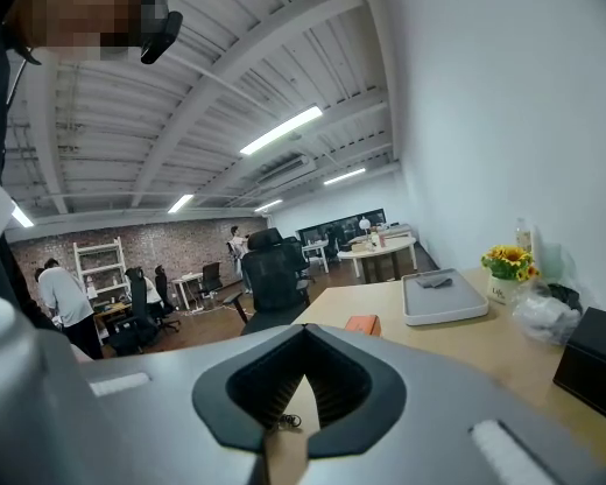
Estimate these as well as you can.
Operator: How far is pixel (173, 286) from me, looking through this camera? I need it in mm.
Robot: around 4072 millimetres
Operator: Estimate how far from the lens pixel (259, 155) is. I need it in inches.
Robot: around 128.9 inches
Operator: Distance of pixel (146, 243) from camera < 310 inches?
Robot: yes
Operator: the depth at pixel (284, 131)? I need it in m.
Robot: around 1.914 metres
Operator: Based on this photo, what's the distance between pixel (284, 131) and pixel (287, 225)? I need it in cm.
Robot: around 322.8 centimetres
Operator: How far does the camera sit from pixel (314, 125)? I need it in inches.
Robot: around 102.6 inches
